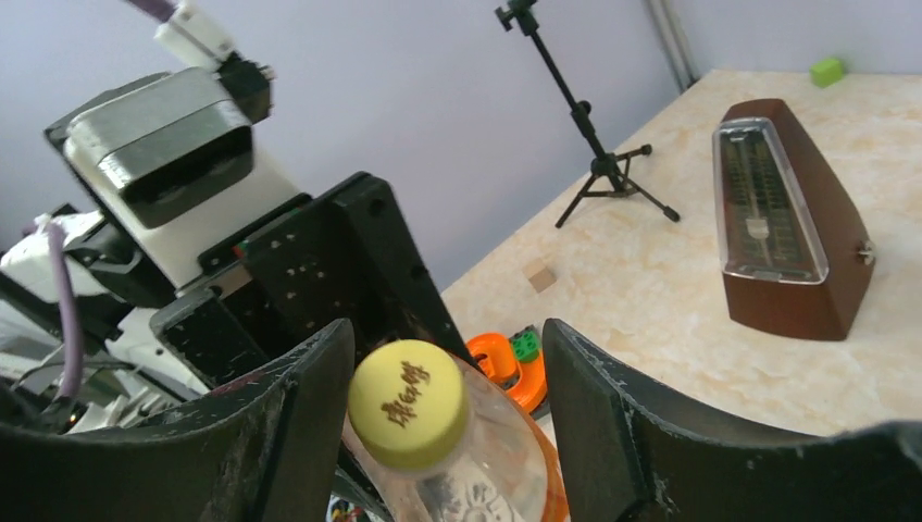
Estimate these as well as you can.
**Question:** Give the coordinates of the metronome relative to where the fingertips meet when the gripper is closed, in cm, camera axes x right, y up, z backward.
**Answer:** (26.2, 3.6, -21.0)

